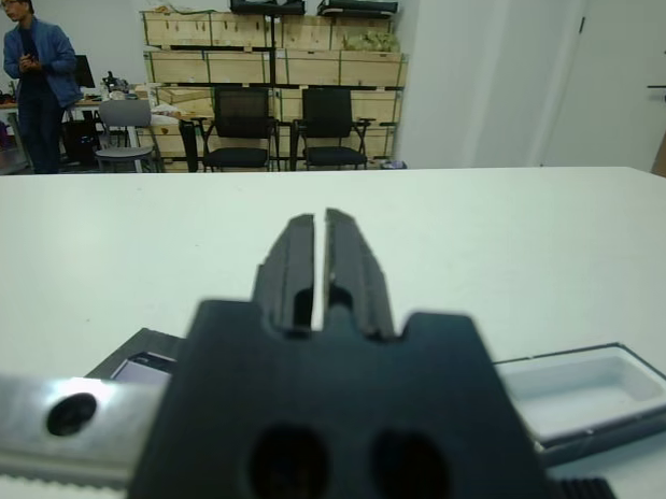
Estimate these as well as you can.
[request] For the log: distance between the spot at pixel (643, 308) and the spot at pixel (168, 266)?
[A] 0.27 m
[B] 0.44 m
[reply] [B] 0.44 m
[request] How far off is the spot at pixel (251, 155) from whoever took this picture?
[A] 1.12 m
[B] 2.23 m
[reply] [B] 2.23 m
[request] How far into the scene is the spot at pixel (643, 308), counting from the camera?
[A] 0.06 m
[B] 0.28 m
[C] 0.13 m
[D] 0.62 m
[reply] [B] 0.28 m
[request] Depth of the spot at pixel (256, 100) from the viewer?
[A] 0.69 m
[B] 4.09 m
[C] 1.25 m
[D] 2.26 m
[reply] [D] 2.26 m
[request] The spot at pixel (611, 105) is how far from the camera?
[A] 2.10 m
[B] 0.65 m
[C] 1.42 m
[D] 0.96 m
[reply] [A] 2.10 m
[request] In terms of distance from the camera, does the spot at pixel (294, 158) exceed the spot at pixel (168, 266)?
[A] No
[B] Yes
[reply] [B] Yes
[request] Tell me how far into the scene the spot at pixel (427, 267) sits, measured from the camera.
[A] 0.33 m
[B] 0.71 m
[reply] [A] 0.33 m
